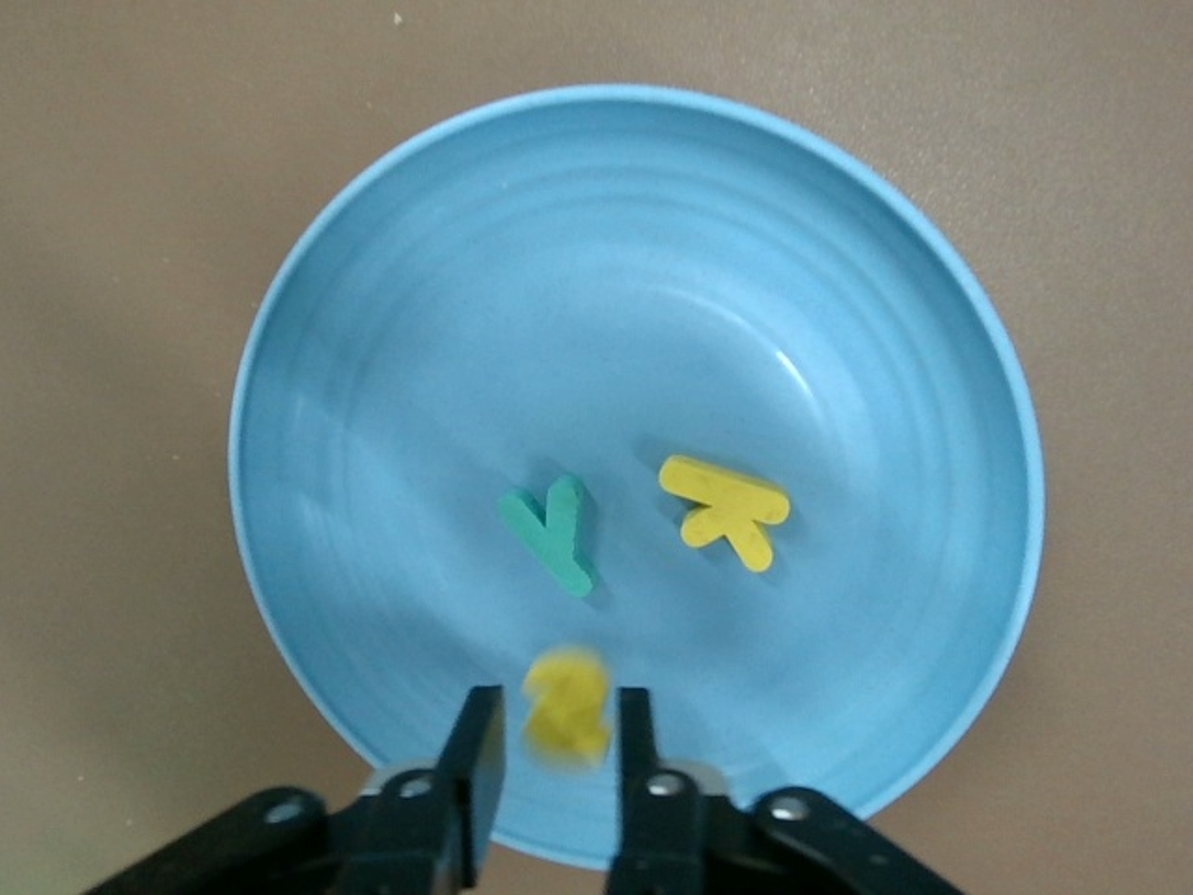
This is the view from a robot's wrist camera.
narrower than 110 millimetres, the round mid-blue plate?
Nope
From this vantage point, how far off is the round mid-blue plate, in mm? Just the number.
182
